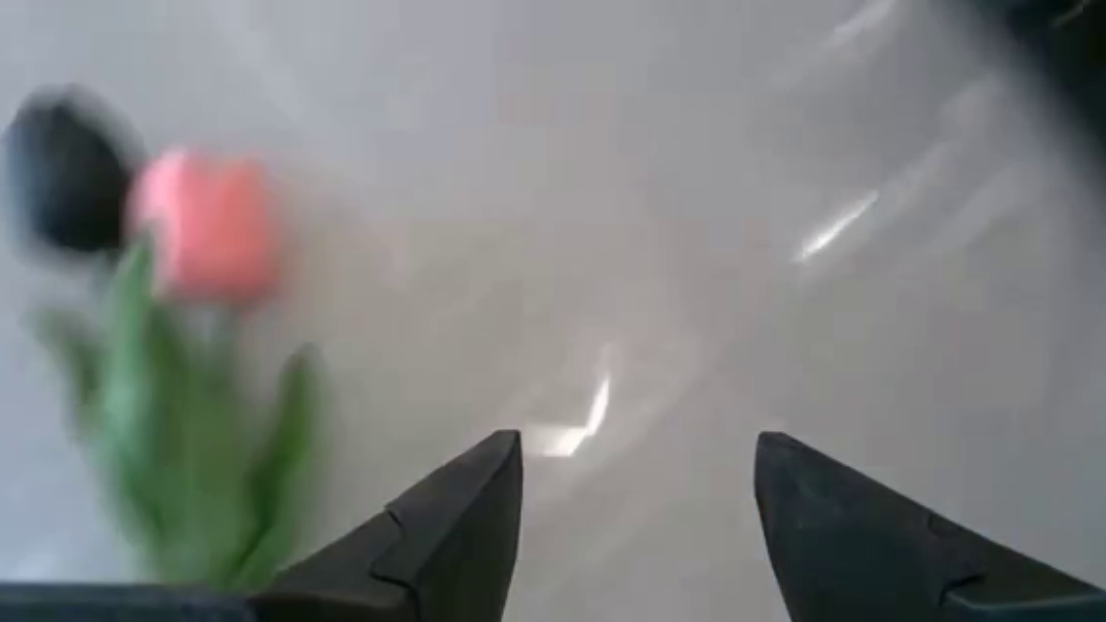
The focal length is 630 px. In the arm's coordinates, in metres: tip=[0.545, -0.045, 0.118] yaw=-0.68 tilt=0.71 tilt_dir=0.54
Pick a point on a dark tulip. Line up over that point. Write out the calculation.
Dark tulip: at (65, 158)
Going straight down, the gripper lands at: (524, 513)
Error right in the image ≈ -0.141 m
Error up in the image ≈ 0.093 m
Image right, in the arm's axes = (cos(yaw), sin(yaw)) = (cos(-0.68), sin(-0.68)) = (0.778, -0.629)
Image up, in the arm's axes = (-sin(yaw), cos(yaw)) = (0.629, 0.778)
Move = error right × image right + error up × image up = -0.141 × (0.778, -0.629) + 0.093 × (0.629, 0.778) = (-0.051, 0.161) m
New position = tip + move = (0.545, -0.045) + (-0.051, 0.161) = (0.494, 0.116) m
Length of the move = √((-0.051)² + 0.161²) = 0.169 m
Already lined up (within 0.02 m)? 0.169 ≥ 0.02, so no
